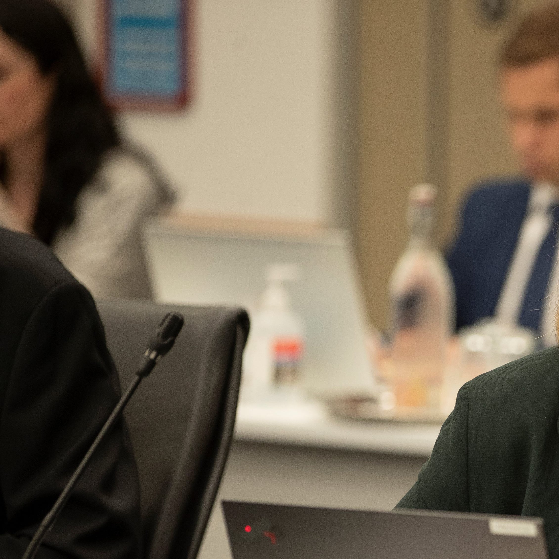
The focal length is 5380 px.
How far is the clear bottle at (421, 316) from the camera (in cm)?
836.2
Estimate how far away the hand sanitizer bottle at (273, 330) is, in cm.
851.2
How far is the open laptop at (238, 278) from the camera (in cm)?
859.2
